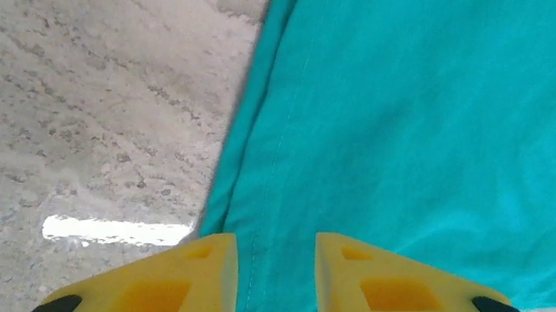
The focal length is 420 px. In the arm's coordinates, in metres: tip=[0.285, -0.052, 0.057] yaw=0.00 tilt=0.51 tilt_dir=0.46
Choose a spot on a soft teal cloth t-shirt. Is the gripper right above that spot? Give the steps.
Soft teal cloth t-shirt: pixel (418, 120)
Where the gripper would land: (211, 181)
Offset right in the picture ≈ 0.083 m
Offset up in the picture ≈ 0.010 m
Picture right, in the arm's axes = (cos(yaw), sin(yaw)) = (cos(0.00), sin(0.00)) = (1.000, 0.000)
Picture up, in the arm's axes = (-sin(yaw), cos(yaw)) = (0.000, 1.000)
Move = offset right · picture right + offset up · picture up = 0.083 · (1.000, 0.000) + 0.010 · (0.000, 1.000) = (0.083, 0.010) m
New position = tip + move = (0.285, -0.052) + (0.083, 0.010) = (0.368, -0.042) m
Length of the move = √(0.083² + 0.010²) = 0.084 m
Lined up (within 0.02 m)? 0.084 ≥ 0.02, so no
